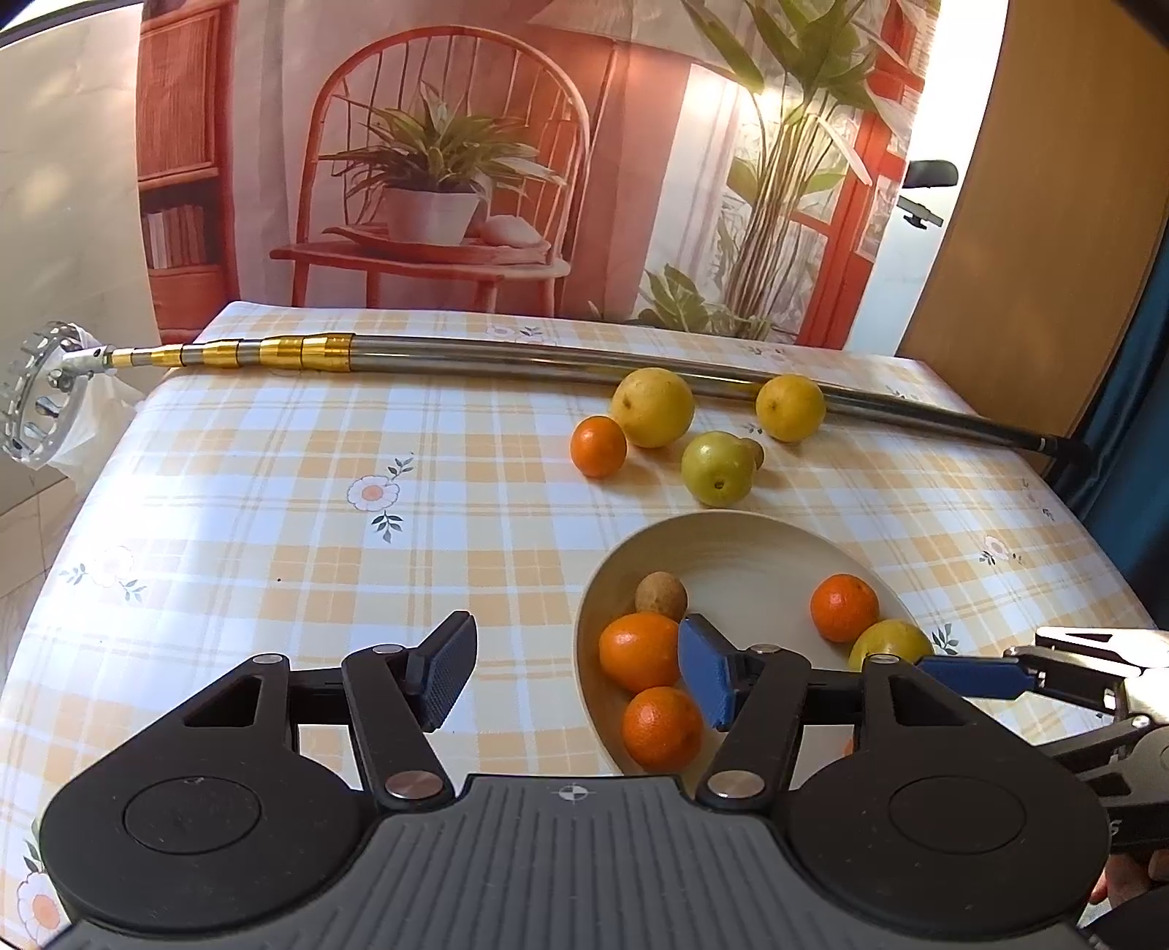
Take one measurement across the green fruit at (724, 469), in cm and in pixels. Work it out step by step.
Actual size ≈ 4.6 cm
Opposite edges: (681, 469), (755, 469)
Size in the image = 755 - 681 = 74 px
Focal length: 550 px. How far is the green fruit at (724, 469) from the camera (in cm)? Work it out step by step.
Distance from the camera = focal length × actual size / size in the image = 550 × 4.6 / 74 = 34.2 cm
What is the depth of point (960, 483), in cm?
43.4
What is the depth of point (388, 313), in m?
0.50
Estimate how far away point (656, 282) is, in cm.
80.5
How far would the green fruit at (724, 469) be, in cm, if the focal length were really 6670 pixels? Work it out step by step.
Distance from the camera = focal length × actual size / size in the image = 6670 × 4.6 / 74 = 414.6 cm
